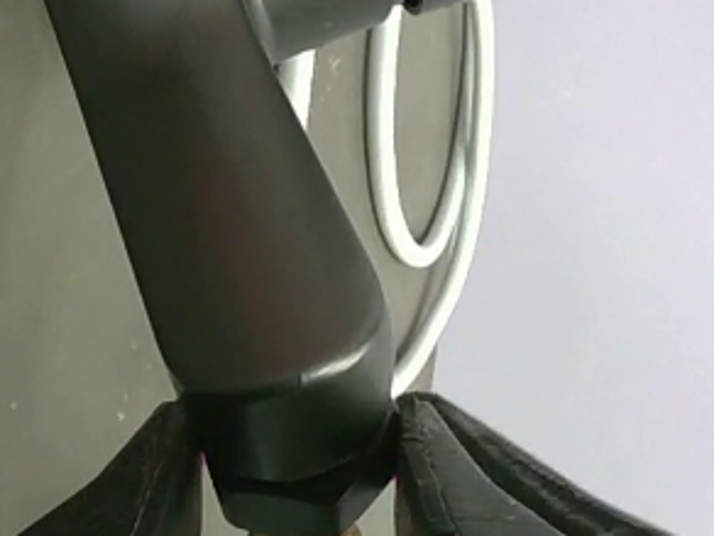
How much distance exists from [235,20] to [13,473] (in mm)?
157

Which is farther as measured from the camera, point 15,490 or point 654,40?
point 654,40

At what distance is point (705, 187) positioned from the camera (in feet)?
2.540

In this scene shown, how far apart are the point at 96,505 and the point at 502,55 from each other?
795mm

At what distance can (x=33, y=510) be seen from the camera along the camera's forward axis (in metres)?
0.247

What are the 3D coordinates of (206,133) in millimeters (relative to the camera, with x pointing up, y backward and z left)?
(17, -123, 20)

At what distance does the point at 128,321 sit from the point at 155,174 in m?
0.174

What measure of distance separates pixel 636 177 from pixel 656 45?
11.5 cm

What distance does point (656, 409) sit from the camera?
743 millimetres

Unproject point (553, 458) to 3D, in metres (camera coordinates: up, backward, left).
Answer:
(-0.150, -0.754, -0.153)

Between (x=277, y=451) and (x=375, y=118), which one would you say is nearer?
(x=277, y=451)

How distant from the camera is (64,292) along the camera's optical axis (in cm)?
25.5

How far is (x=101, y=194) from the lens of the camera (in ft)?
0.882

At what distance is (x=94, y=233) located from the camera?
0.875ft

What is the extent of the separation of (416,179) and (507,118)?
24.0 centimetres

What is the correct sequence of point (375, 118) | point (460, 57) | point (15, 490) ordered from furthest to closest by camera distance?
1. point (460, 57)
2. point (375, 118)
3. point (15, 490)

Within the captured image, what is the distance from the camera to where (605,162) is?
80.2cm

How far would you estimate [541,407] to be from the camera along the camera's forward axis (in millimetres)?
766

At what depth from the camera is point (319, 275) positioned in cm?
12.2

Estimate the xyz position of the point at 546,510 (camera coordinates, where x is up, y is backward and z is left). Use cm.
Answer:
(-2.5, -9.9, -1.9)

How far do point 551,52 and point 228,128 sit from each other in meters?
0.755

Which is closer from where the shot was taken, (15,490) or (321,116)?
(15,490)

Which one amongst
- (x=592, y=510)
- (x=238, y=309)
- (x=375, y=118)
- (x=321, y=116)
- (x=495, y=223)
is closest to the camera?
(x=592, y=510)
